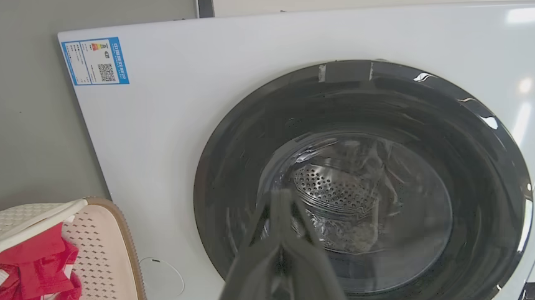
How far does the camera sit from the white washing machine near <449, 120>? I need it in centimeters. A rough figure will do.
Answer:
39
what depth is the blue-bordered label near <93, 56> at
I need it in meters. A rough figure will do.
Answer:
0.45
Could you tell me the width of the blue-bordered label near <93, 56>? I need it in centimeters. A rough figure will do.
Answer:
7
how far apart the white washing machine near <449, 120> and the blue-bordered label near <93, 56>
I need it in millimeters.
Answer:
520
